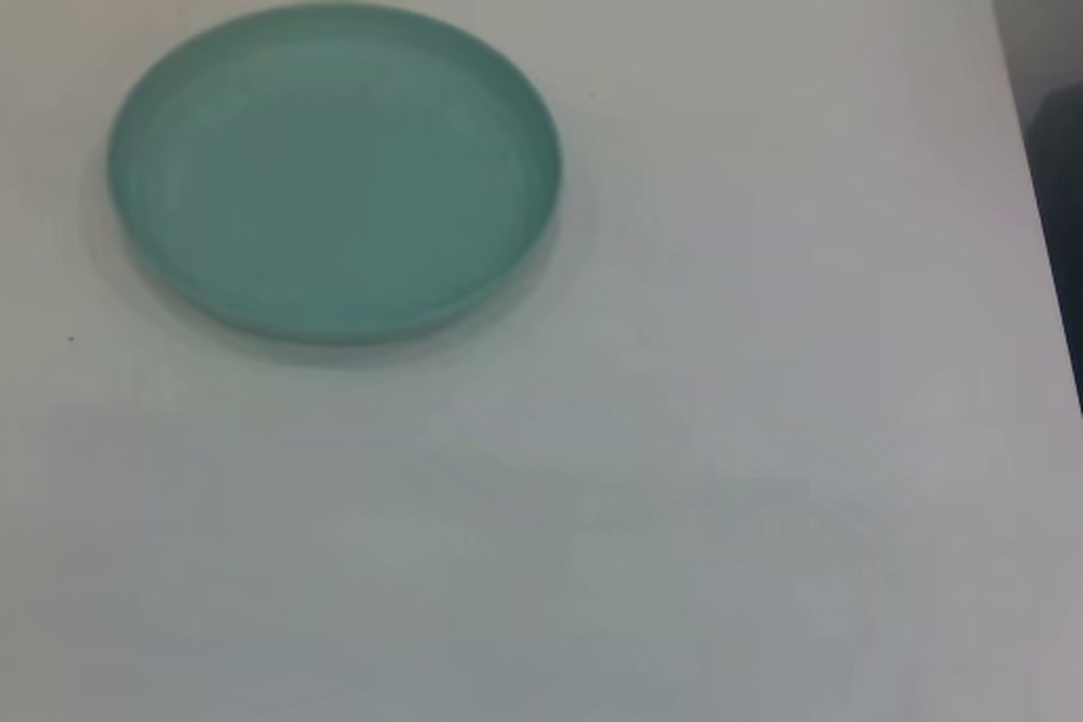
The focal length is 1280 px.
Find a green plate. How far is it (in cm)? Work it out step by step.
Pixel: (331, 171)
Opposite edges: (108, 175), (560, 175)
Size in pixels = 560 - 108 = 452 px
True size ≈ 20.1 cm
Distance = focal length · true size / size in pixels = 1280 · 20.1 / 452 = 56.9 cm
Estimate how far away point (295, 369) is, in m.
0.537
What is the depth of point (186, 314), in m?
0.551
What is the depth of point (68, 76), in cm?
62.4
